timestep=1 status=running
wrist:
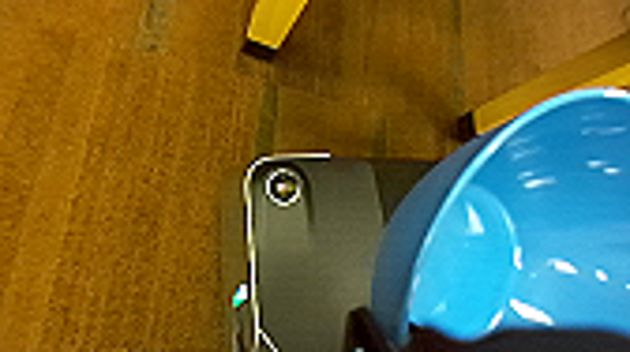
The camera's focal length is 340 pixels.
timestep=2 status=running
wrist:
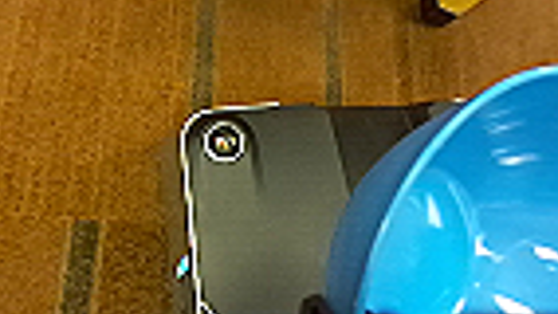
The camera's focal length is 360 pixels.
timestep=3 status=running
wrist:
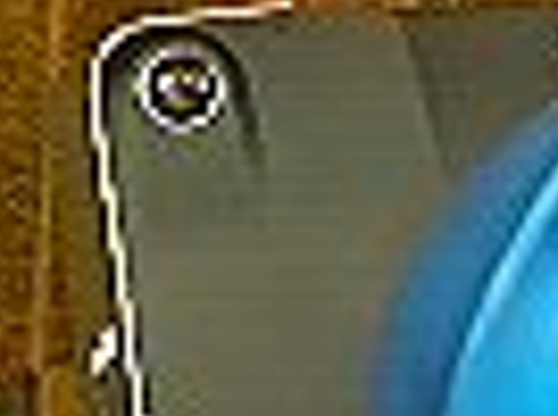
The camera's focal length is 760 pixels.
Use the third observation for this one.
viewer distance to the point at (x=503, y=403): 17.7 centimetres
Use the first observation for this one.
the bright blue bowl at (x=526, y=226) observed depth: 17.5 centimetres
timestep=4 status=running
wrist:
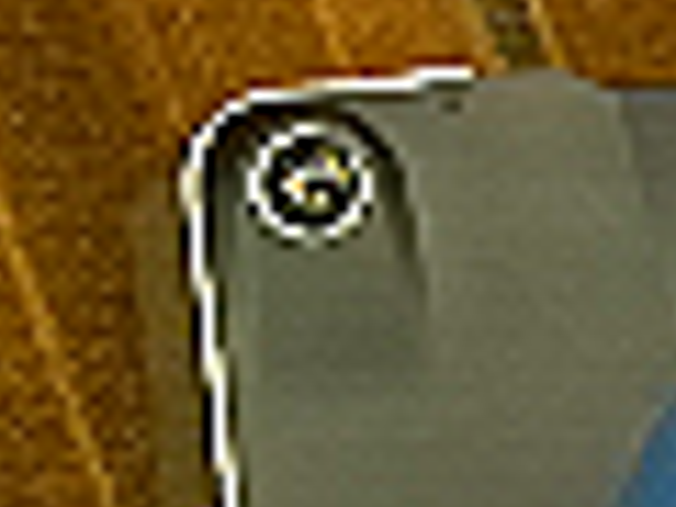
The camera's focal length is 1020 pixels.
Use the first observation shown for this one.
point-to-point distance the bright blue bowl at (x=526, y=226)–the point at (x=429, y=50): 109.2 centimetres
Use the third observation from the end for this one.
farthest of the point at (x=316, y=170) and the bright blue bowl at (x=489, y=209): The point at (x=316, y=170)
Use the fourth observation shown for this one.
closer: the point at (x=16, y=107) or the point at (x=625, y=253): The point at (x=625, y=253)
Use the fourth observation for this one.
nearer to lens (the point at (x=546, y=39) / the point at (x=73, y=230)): The point at (x=73, y=230)
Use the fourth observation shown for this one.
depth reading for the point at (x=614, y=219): 51.6 centimetres
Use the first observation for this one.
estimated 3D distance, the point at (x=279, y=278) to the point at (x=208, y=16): 69.4 centimetres
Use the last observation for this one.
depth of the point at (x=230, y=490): 45.2 centimetres
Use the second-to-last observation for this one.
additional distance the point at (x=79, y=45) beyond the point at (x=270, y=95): 25.9 centimetres
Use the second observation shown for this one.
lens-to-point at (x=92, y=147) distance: 69.9 centimetres
